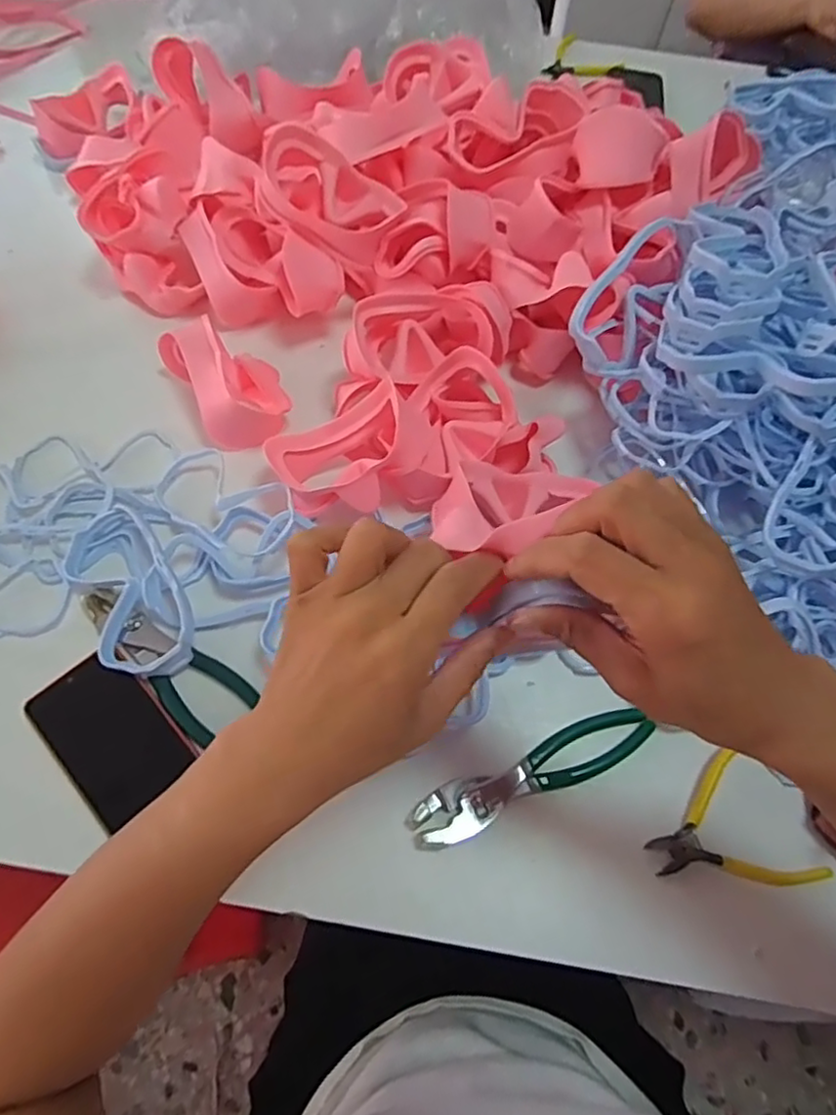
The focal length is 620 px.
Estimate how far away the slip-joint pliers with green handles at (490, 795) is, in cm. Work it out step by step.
Opposite edges: (413, 839), (651, 721)
True span ~ 19.9 cm
Apparent span = sqrt((651 - 413)**2 + (839 - 721)**2) = 266 px
Distance = focal length * true span / apparent span = 620 * 19.9 / 266 = 46.4 cm
